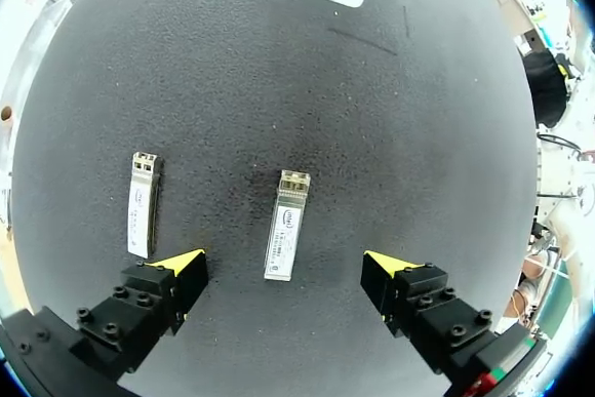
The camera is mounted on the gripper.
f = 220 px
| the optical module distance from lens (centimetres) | 10 |
